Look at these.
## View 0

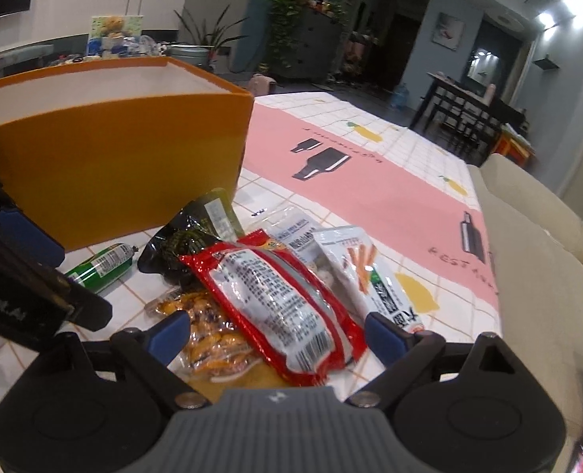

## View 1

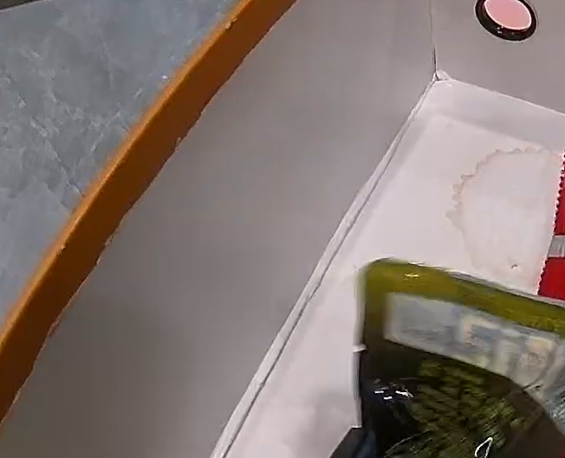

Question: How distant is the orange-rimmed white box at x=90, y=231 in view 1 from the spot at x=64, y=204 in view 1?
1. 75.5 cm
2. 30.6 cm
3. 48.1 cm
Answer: 1

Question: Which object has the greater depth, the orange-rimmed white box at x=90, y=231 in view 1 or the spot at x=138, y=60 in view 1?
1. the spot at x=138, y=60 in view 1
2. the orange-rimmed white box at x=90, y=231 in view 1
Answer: 1

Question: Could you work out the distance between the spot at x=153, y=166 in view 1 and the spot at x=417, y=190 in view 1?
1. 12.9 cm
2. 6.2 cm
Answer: 1

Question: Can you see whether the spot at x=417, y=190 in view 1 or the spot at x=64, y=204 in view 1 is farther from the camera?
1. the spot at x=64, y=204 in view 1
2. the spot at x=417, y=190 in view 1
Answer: 1

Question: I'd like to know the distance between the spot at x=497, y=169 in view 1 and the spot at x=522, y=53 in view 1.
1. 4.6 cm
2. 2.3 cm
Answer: 1

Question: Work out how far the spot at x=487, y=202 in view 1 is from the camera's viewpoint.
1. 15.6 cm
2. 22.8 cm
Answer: 2

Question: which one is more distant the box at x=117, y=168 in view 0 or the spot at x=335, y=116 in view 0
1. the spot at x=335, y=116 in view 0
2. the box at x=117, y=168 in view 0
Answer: 1

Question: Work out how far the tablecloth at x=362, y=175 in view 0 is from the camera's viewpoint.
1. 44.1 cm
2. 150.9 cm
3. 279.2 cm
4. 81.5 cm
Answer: 1

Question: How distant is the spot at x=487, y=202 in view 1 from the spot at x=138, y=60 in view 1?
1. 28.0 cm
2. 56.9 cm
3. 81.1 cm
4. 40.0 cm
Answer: 3

